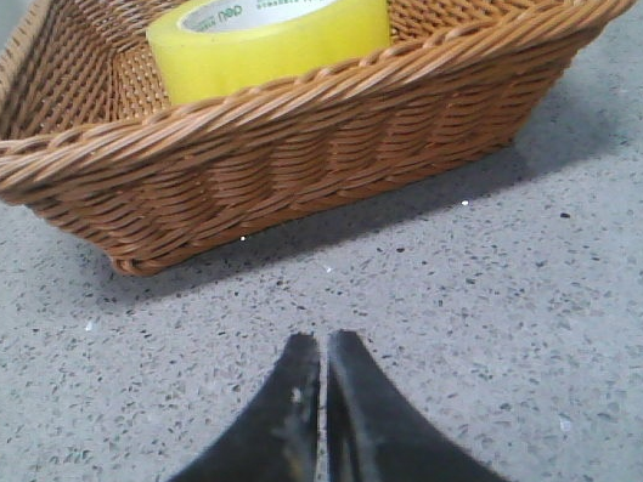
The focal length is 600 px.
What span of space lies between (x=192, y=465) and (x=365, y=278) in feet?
0.46

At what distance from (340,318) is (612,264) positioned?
0.281 ft

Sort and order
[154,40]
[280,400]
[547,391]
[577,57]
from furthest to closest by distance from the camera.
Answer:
[577,57]
[154,40]
[547,391]
[280,400]

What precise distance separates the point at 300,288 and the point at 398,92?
0.07 metres

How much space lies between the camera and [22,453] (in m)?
0.17

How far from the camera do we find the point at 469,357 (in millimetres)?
168

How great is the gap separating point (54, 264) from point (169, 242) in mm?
61

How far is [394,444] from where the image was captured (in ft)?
0.24

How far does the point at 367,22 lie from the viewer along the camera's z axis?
0.833ft

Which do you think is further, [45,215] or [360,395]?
[45,215]

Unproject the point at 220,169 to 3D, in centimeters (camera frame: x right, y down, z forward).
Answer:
(-3.3, -2.4, 19.7)

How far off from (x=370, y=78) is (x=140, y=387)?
116 millimetres

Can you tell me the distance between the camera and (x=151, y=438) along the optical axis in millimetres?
165

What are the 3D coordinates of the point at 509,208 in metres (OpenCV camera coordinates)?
(0.069, -0.012, 0.220)

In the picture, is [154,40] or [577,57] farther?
[577,57]

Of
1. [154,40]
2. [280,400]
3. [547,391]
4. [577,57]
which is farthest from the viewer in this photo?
[577,57]

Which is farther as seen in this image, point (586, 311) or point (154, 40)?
point (154, 40)

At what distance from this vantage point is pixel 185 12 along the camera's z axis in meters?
0.28

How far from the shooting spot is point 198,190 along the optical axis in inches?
7.94

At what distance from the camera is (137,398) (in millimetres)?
178

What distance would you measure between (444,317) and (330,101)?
74 mm

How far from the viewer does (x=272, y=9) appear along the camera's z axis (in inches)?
11.55

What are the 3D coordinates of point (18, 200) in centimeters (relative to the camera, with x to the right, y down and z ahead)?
(-9.0, -1.2, 17.8)
